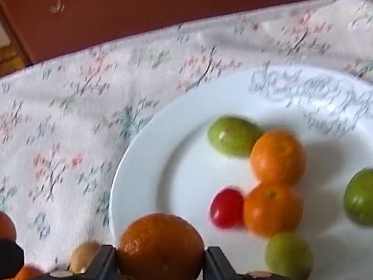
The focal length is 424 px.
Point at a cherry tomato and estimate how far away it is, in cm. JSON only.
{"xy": [226, 208], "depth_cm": 23.3}
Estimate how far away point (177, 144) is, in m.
0.292
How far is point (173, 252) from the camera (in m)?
0.135
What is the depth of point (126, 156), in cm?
29.0
